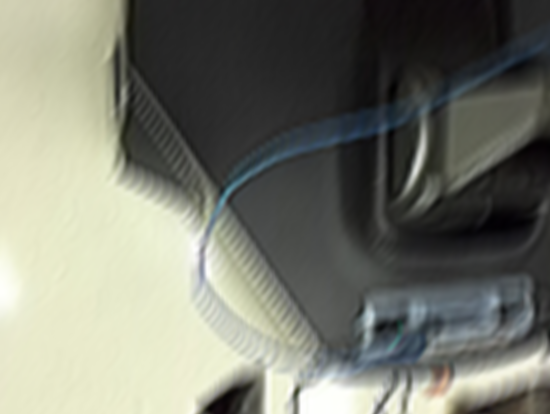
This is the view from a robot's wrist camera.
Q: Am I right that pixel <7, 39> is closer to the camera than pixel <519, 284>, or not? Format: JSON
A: {"estimate": false}
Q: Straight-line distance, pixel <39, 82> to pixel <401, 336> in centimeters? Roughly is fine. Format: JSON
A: {"estimate_cm": 61}
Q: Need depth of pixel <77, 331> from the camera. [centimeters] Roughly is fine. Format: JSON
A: {"estimate_cm": 70}
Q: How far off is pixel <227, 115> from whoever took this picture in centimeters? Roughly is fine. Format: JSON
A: {"estimate_cm": 39}
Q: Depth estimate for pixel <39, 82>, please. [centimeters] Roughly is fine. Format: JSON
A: {"estimate_cm": 66}
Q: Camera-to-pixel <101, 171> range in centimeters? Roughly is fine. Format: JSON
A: {"estimate_cm": 68}
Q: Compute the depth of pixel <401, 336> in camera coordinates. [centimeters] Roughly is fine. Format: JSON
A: {"estimate_cm": 42}
